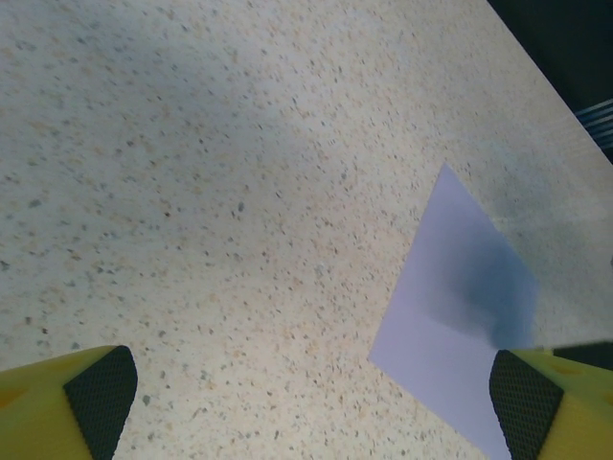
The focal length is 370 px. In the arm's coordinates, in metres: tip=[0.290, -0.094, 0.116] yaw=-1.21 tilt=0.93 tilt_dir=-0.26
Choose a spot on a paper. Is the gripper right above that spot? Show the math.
Paper: pixel (463, 302)
Where the gripper would land: (173, 344)
Gap right in the image ≈ 0.244 m
Gap up in the image ≈ 0.027 m
Image right, in the arm's axes = (cos(yaw), sin(yaw)) = (cos(-1.21), sin(-1.21)) = (0.353, -0.936)
Image up, in the arm's axes = (-sin(yaw), cos(yaw)) = (0.936, 0.353)
Move = gap right × image right + gap up × image up = 0.244 × (0.353, -0.936) + 0.027 × (0.936, 0.353) = (0.111, -0.219) m
Goal = tip + move = (0.290, -0.094) + (0.111, -0.219) = (0.401, -0.313) m
Distance to move = √(0.111² + (-0.219)²) = 0.246 m
Lined up (within 0.02 m)? 0.246 ≥ 0.02, so no
